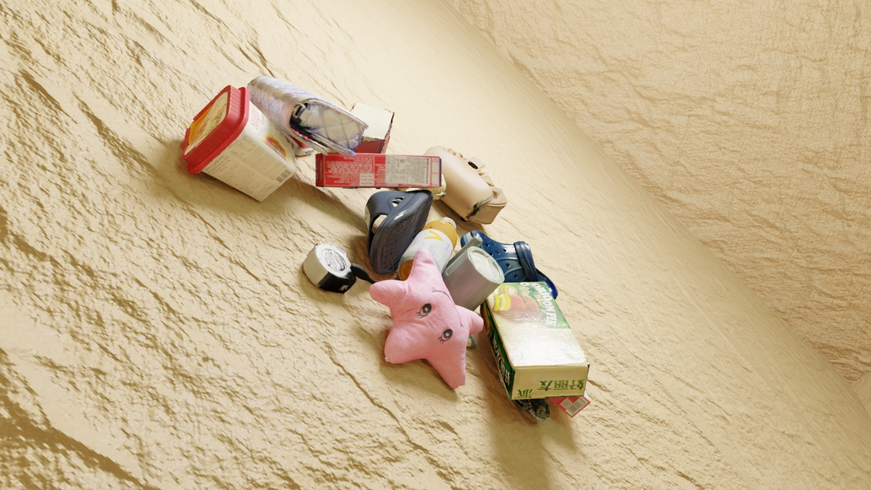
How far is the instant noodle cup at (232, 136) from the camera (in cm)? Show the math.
Edges: (202, 109), (273, 192)
Physical span ≈ 15.2 cm
Span in pixels = √((273 − 202)² + (192 − 109)²) = 109 px
Focal length ≈ 620 px
Distance = focal length × physical span / span in pixels = 620 × 15.2 / 109 = 86.5 cm
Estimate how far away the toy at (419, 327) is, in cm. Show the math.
Edges: (381, 280), (463, 384)
Physical span ≈ 18.7 cm
Span in pixels = √((463 − 381)² + (384 − 280)²) = 132 px
Distance = focal length × physical span / span in pixels = 620 × 18.7 / 132 = 87.8 cm
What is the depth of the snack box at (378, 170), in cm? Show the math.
Edges: (315, 169), (441, 172)
Physical span ≈ 20.9 cm
Span in pixels = √((441 − 315)² + (172 − 169)²) = 126 px
Distance = focal length × physical span / span in pixels = 620 × 20.9 / 126 = 102.8 cm
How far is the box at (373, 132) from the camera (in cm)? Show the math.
Edges: (371, 106), (371, 153)
Physical span ≈ 8.9 cm
Span in pixels = 153 − 106 = 47 px
Distance = focal length × physical span / span in pixels = 620 × 8.9 / 47 = 117.4 cm
